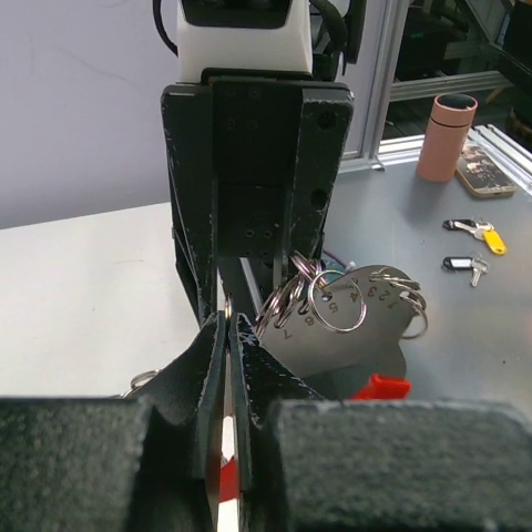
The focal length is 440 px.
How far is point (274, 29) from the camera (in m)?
0.179
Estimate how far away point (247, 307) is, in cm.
58.2
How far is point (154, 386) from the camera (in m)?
0.086
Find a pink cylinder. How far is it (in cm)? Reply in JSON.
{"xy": [454, 110], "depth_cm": 67.4}
